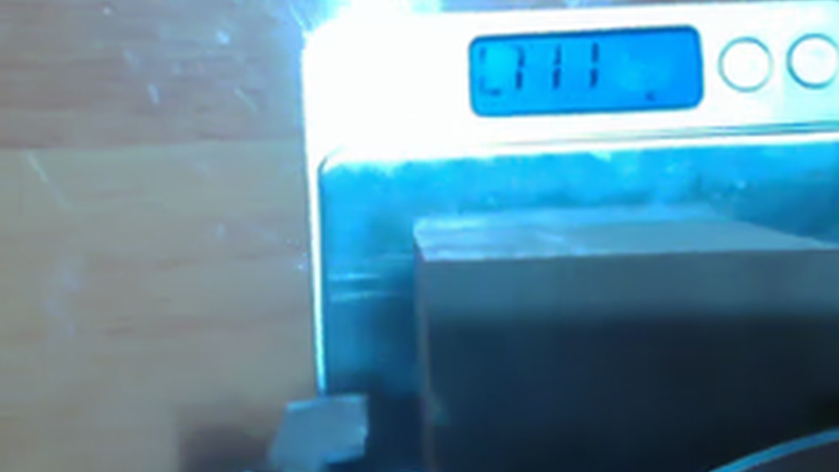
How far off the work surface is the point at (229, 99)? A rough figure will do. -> approx. 0 inches
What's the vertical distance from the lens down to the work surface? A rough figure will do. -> approx. 11 inches
